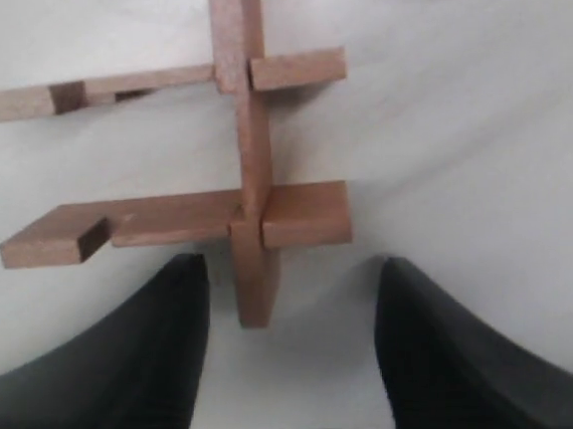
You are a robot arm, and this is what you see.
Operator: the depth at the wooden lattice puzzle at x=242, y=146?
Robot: 3.8 inches
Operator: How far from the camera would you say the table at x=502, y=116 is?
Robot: 4.4 inches
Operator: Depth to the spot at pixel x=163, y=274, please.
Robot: 4.1 inches
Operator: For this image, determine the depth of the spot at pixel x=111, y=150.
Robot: 4.8 inches
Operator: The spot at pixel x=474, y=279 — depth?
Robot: 5.0 inches
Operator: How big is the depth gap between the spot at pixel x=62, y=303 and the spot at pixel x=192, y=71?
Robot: 1.5 inches
